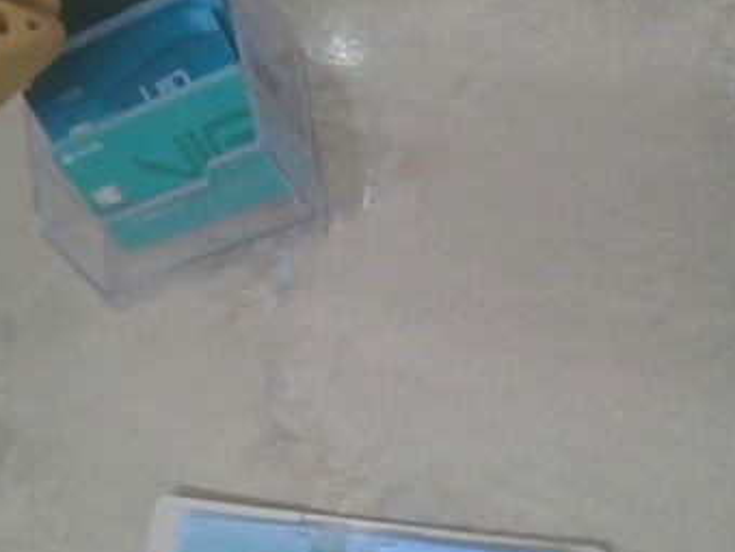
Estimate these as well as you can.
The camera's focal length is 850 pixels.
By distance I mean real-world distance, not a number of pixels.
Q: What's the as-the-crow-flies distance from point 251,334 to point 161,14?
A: 0.128 meters
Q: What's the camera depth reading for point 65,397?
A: 0.360 meters
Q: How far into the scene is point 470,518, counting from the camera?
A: 0.276 meters
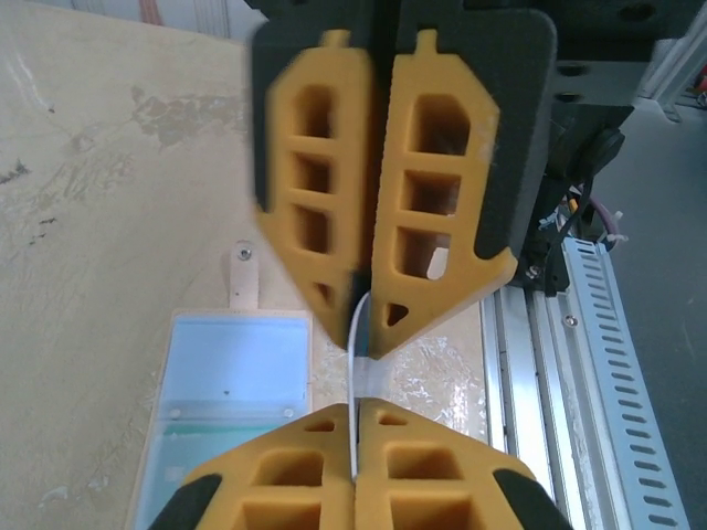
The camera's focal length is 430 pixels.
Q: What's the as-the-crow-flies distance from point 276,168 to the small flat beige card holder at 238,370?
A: 0.240 meters
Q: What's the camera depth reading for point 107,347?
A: 0.303 meters
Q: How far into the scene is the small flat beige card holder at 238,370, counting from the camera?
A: 0.301 meters
